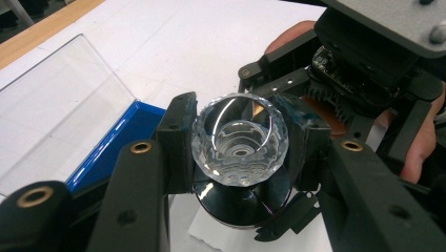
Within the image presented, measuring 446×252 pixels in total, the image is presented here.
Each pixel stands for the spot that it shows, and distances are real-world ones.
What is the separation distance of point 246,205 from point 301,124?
0.148ft

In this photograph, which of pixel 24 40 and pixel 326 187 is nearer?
pixel 326 187

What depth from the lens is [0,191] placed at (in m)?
0.213

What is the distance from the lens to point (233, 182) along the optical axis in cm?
8.3

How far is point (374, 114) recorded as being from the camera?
12.3 centimetres

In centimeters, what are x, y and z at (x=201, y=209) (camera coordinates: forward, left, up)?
(20.2, 1.9, -7.4)

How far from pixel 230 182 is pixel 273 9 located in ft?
1.369

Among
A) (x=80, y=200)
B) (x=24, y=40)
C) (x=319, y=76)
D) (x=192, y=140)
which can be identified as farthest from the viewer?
(x=24, y=40)

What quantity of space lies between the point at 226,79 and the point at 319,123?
0.765ft

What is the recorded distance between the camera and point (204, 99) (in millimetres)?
282

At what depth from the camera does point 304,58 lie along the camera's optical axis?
15.4 centimetres

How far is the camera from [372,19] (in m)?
0.079

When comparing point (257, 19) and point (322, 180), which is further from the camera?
point (257, 19)

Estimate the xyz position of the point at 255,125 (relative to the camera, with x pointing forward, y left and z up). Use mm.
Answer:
(92, -13, 0)

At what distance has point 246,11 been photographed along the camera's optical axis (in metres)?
0.412

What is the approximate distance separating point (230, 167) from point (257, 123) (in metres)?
0.022

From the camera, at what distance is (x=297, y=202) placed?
0.116 m
